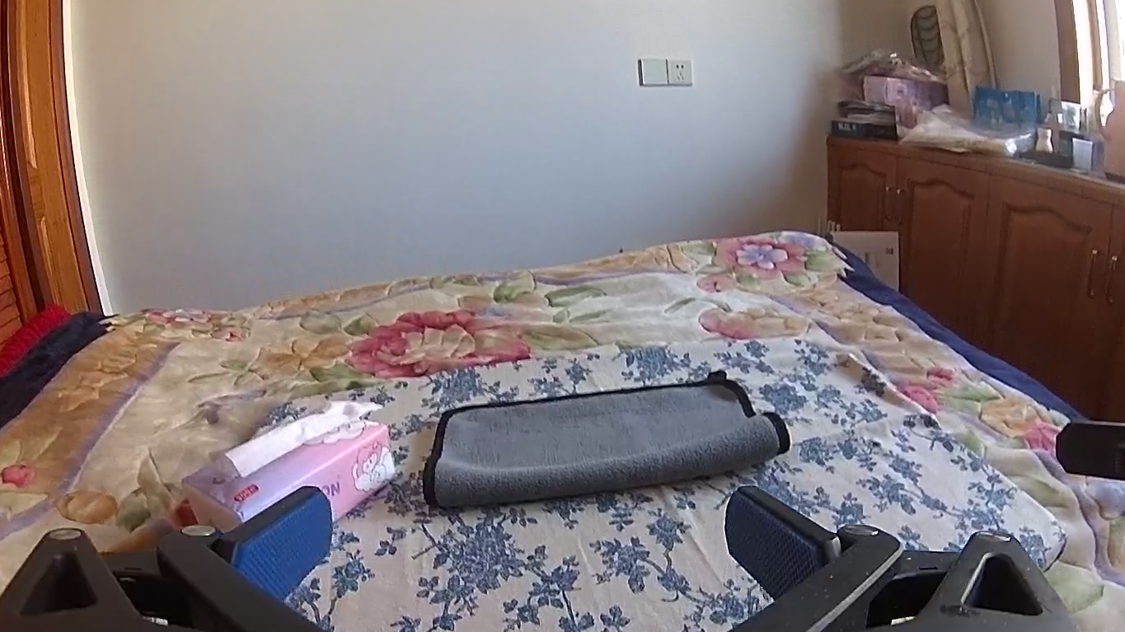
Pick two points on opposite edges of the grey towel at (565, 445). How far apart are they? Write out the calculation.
Actual span ≈ 29.7 cm
Endpoints: (425, 464), (781, 417)
Span in pixels = √((781 - 425)² + (464 - 417)²) = 359 px
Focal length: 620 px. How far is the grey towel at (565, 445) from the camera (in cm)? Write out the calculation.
Depth = focal length × actual span / span in pixels = 620 × 29.7 / 359 = 51.3 cm
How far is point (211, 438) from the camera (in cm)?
64.7
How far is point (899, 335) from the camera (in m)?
0.781
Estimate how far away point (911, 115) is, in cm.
151.1
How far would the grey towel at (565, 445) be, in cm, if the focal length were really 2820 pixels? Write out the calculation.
Depth = focal length × actual span / span in pixels = 2820 × 29.7 / 359 = 233.3 cm
